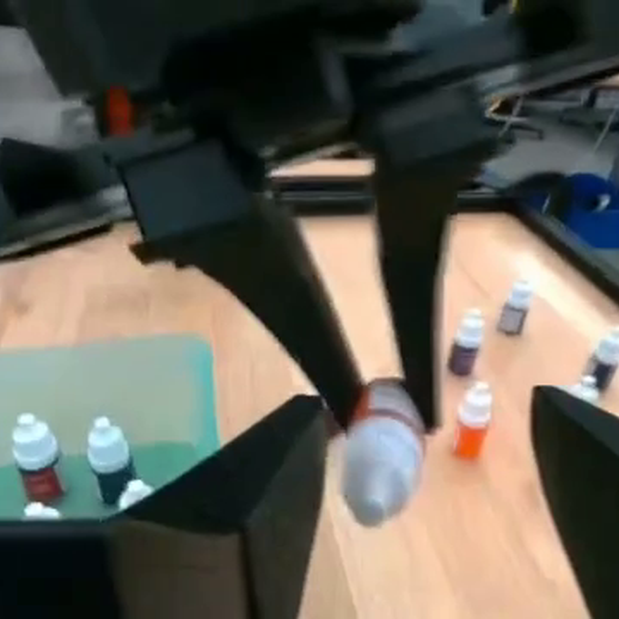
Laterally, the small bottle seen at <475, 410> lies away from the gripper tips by 4.4 centimetres to the right.
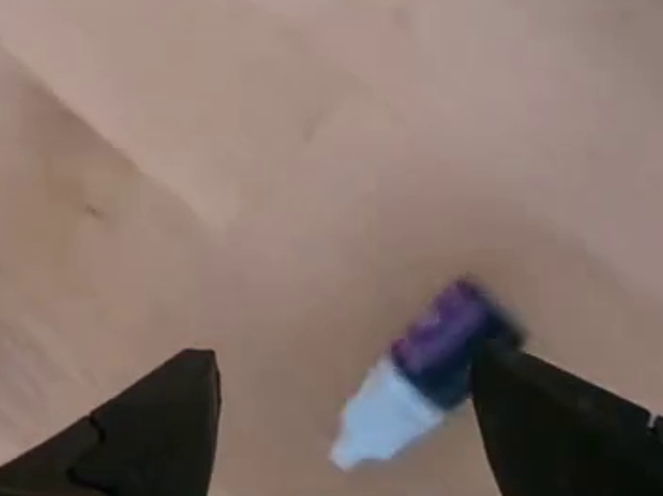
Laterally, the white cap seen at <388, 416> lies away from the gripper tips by 1.1 centimetres to the right.
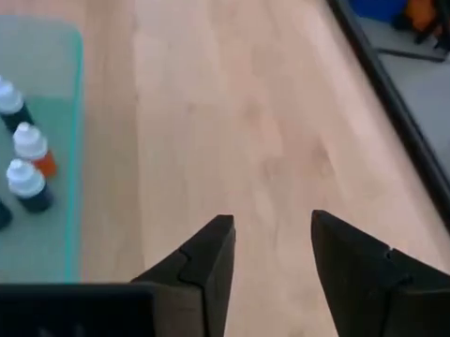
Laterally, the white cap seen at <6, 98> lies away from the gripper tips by 17.7 centimetres to the left.
